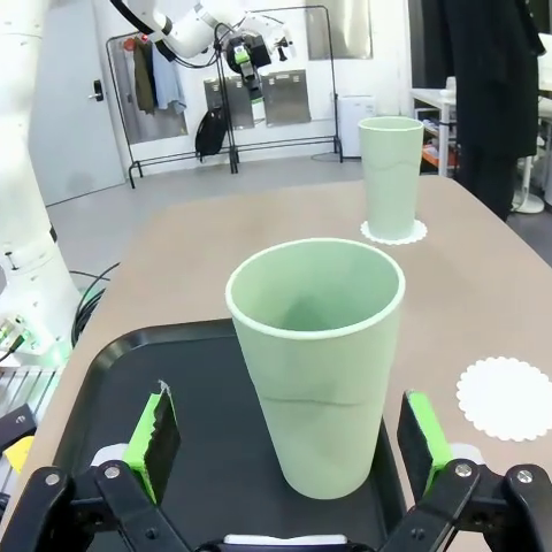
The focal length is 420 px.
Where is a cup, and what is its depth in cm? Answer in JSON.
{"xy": [315, 358], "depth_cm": 17.0}
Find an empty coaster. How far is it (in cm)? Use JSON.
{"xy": [507, 397], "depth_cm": 31.0}
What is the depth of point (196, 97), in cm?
354.1
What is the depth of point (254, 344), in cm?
17.9
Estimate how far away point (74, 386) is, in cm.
37.0
